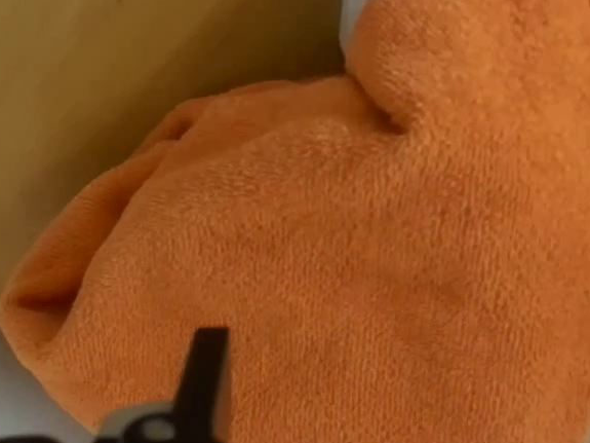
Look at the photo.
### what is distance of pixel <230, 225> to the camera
24.2 centimetres

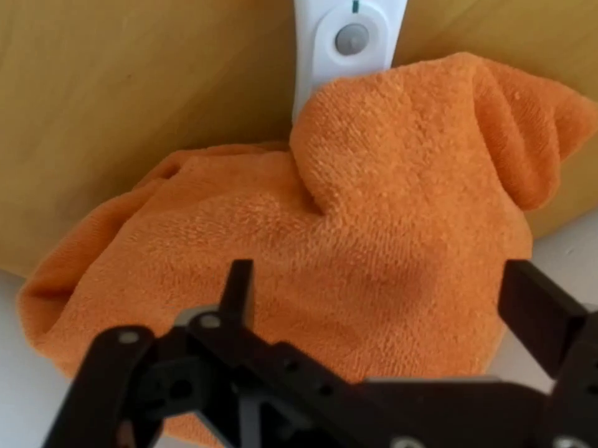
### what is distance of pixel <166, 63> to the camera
23.9 centimetres

